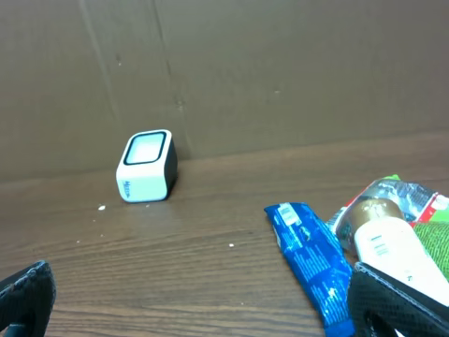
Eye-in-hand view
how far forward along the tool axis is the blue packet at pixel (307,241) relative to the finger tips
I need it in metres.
0.190
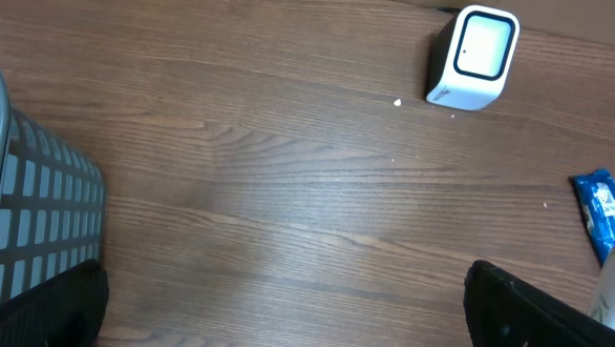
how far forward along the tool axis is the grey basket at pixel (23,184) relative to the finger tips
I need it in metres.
0.137
